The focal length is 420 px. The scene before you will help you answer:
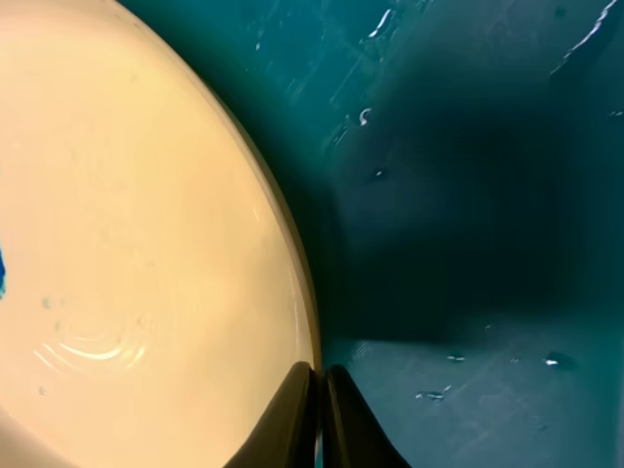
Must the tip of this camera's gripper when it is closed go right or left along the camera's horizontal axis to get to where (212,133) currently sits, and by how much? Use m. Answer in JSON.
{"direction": "left", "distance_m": 0.025}

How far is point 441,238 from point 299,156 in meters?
0.04

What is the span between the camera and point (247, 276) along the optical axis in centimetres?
11.1

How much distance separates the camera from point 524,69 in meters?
0.08

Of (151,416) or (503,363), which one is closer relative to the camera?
(503,363)

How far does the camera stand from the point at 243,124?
10.4 cm

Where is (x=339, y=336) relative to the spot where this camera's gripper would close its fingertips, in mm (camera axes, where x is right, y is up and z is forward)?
(6, 8, 15)

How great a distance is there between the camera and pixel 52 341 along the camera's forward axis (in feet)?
0.47

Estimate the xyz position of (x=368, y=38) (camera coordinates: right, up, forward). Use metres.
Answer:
(0.012, 0.042, 0.089)

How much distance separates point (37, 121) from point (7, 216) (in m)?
0.04

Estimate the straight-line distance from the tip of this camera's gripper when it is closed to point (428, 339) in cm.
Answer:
3.0

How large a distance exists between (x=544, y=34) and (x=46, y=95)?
0.406 ft

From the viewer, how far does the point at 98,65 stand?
108 millimetres

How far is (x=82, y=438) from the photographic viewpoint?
0.15 metres

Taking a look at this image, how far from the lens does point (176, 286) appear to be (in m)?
0.12

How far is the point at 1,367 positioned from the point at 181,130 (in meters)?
0.12

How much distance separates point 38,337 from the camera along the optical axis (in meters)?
0.15

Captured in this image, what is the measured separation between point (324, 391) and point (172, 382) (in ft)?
0.21

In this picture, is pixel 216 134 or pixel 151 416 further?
pixel 151 416

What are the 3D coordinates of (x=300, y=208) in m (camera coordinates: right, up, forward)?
(-0.003, 0.006, 0.105)

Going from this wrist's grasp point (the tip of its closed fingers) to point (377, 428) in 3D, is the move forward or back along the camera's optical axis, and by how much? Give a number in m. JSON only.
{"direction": "back", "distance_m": 0.030}

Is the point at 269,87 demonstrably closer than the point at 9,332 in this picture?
Yes

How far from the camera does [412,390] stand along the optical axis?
0.11 meters

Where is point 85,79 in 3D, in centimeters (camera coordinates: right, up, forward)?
(-6.0, 4.1, 11.1)
